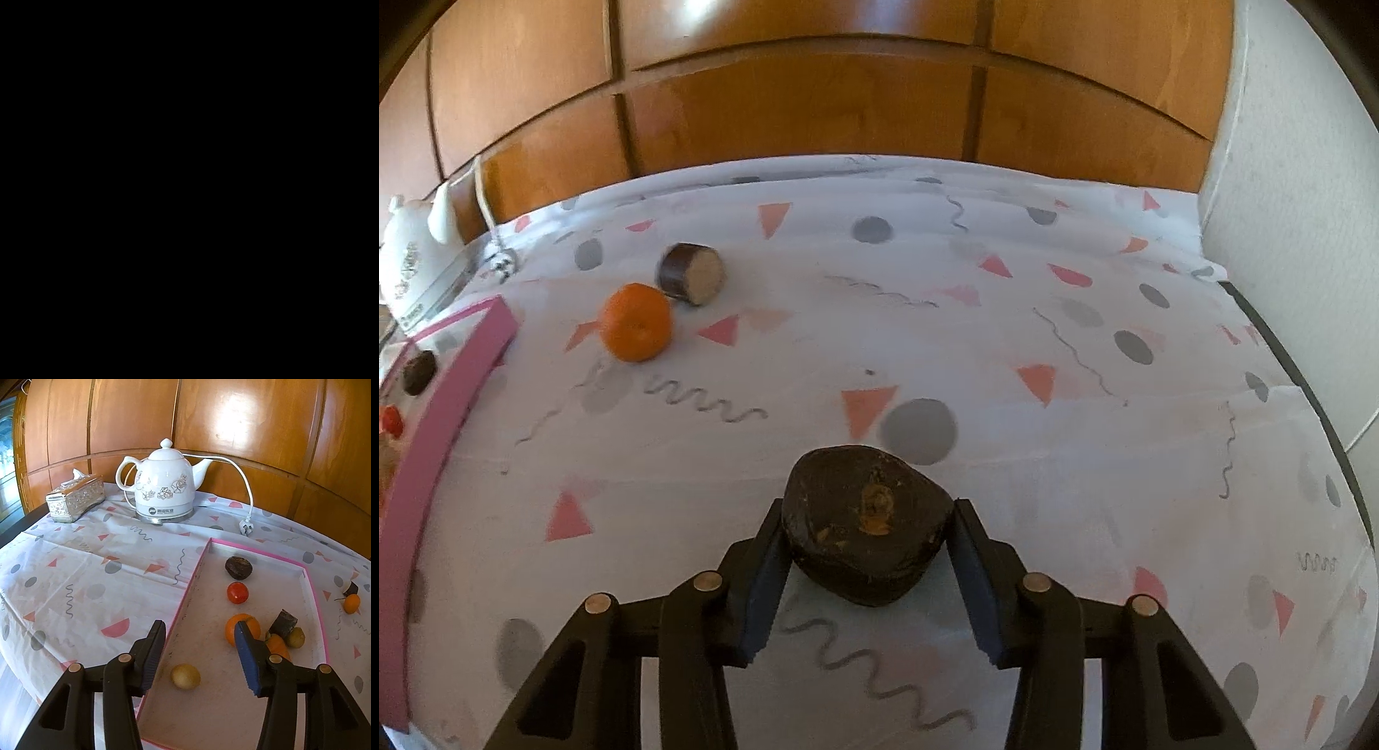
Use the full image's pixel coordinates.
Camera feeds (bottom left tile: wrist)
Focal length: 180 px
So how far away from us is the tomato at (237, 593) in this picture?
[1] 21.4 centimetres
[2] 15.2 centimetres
[1]
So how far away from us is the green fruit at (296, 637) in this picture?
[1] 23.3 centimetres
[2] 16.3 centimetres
[2]
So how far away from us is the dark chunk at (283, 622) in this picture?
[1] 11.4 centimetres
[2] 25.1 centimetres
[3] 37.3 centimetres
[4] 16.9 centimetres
[4]
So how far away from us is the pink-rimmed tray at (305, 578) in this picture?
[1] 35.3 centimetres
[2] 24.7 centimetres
[2]
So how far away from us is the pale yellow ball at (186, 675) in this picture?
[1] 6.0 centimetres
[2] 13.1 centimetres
[2]
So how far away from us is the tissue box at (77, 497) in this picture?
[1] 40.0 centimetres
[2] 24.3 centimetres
[1]
